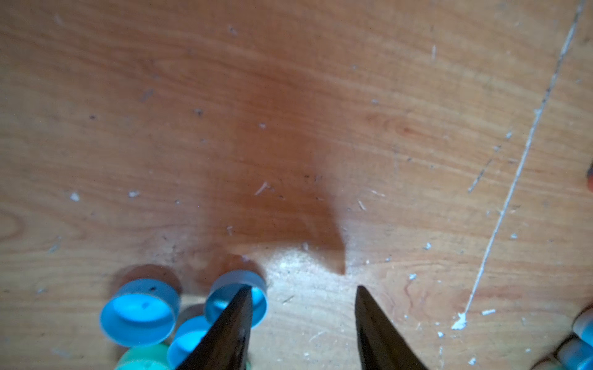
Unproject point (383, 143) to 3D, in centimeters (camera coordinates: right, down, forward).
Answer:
(3.5, -1.4, 8.7)

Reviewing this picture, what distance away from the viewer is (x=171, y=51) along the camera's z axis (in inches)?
2.56

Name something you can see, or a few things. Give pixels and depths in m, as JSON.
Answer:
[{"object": "blue cap", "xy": [230, 281], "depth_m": 0.087}]

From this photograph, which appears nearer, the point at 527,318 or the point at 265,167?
the point at 265,167

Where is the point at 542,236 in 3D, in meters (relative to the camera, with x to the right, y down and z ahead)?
(0.143, 0.032, 0.122)

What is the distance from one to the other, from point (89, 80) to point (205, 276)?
0.08 m

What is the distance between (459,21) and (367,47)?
3.8 centimetres

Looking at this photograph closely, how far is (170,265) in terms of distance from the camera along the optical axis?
3.37 inches

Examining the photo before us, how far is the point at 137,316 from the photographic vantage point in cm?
8.6

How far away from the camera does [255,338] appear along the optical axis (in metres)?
0.10

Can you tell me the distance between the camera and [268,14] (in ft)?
0.22

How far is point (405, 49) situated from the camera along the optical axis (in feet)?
0.25

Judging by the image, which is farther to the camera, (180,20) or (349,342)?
(349,342)

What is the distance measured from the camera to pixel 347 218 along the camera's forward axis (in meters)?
0.09

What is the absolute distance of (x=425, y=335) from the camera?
12.9cm

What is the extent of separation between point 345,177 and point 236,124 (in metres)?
0.05

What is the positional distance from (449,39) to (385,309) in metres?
0.12

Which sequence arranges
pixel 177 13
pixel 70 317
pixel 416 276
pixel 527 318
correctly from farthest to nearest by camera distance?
1. pixel 527 318
2. pixel 416 276
3. pixel 70 317
4. pixel 177 13
